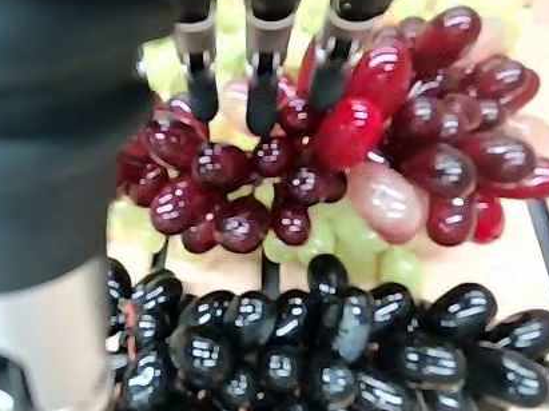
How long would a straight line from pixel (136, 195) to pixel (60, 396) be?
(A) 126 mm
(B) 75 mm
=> A
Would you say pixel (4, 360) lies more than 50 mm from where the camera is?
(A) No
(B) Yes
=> B
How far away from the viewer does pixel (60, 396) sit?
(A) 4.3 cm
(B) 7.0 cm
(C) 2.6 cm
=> B
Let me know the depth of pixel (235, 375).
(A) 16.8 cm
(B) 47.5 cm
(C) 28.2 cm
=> A
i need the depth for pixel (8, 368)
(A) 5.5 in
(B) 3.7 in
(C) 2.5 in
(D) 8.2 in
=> C
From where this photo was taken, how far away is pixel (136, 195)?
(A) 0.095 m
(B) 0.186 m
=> B
